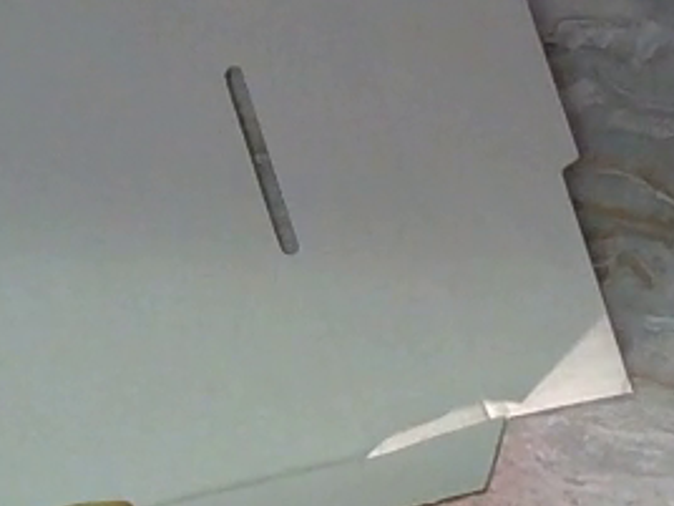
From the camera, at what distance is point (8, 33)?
0.222 metres

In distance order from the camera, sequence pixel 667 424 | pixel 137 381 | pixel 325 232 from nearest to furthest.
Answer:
pixel 667 424 → pixel 325 232 → pixel 137 381

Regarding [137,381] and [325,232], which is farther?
[137,381]

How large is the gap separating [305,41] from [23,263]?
0.084 m

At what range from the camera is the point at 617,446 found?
184 millimetres

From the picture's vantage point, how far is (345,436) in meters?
0.206

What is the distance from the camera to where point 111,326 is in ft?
0.734

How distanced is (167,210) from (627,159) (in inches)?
3.82

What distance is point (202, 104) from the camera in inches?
8.13

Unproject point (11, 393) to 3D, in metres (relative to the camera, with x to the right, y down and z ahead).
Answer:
(-0.073, 0.031, 0.237)

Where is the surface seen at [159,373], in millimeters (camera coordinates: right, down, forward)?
(-37, 26, 221)

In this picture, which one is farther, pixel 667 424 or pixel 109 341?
pixel 109 341

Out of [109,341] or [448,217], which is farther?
[109,341]

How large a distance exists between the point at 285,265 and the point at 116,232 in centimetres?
4.0

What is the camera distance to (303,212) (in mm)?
202

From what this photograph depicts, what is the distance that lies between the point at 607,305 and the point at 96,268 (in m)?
0.111

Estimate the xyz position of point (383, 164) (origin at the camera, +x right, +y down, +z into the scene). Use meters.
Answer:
(0.009, -0.017, 0.193)

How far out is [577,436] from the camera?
0.613 ft

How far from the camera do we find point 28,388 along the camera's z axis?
0.235 meters

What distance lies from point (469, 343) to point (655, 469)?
0.042m

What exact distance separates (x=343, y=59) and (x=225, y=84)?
2.6 centimetres

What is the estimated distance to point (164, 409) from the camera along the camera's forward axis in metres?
0.222

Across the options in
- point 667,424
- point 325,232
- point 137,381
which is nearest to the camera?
point 667,424
